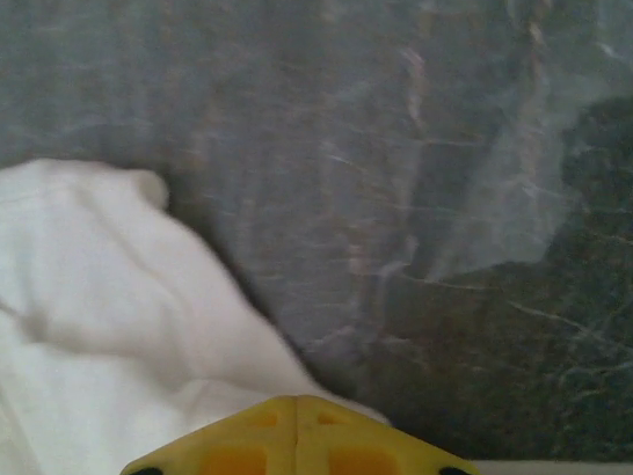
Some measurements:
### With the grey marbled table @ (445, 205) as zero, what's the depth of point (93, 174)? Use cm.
5.0 cm more distance.

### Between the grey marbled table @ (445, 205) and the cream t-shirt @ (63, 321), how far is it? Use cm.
14.8 cm

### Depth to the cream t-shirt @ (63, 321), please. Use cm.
Depth: 16.7 cm.

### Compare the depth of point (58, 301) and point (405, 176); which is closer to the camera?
Point (405, 176), by the look of it.

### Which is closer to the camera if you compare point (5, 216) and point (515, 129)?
The nearer one is point (515, 129).

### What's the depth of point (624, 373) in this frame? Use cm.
Looks like 7.8 cm.

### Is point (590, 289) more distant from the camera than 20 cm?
no

